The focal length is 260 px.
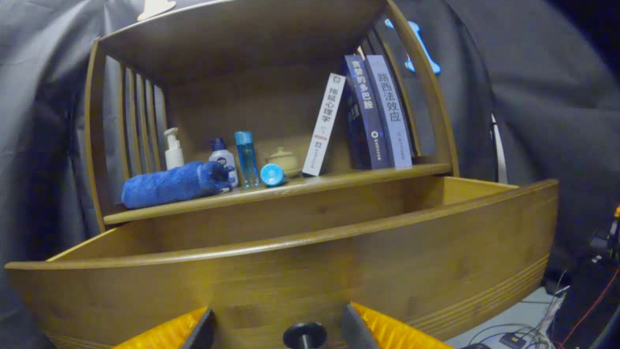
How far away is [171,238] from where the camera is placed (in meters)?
0.400

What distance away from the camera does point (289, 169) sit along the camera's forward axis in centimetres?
56.5

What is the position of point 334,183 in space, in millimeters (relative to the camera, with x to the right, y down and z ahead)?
(31, 13, 323)

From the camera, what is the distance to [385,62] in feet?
1.435

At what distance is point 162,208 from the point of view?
0.996ft

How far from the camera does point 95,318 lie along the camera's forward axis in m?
0.109

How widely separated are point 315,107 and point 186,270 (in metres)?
0.634

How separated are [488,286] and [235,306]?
0.195 meters

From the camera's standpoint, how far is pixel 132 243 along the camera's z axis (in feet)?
1.011

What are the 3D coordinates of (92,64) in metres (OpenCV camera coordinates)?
(-0.354, -0.244, 0.282)

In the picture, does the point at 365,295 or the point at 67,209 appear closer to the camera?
the point at 365,295

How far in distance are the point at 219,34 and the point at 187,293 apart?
53.3 cm

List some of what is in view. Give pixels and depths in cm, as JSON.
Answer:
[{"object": "rolled blue towel", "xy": [173, 184], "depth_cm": 34.8}, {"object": "drawer", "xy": [287, 273], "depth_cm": 12.9}, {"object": "wooden cabinet", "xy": [271, 116], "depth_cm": 67.3}]

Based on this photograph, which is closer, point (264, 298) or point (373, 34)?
point (264, 298)

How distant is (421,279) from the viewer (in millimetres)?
142

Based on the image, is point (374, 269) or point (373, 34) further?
point (373, 34)

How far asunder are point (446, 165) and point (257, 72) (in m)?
0.566

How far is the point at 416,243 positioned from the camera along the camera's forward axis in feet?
0.462
